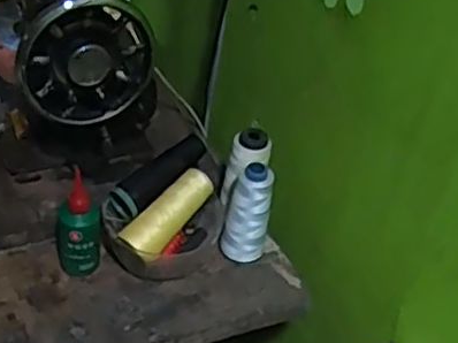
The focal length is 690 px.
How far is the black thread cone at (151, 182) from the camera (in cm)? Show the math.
Opposite edges: (113, 212), (201, 139)
True span ≈ 12.1 cm
Apparent span = √((201 - 113)² + (212 - 139)²) = 114 px
Distance = focal length · true span / apparent span = 690 · 12.1 / 114 = 73.2 cm
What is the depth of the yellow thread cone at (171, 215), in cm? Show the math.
Opposite edges: (132, 250), (207, 175)
True span ≈ 10.8 cm
Apparent span = √((207 - 132)² + (250 - 175)²) = 106 px
Distance = focal length · true span / apparent span = 690 · 10.8 / 106 = 70.3 cm
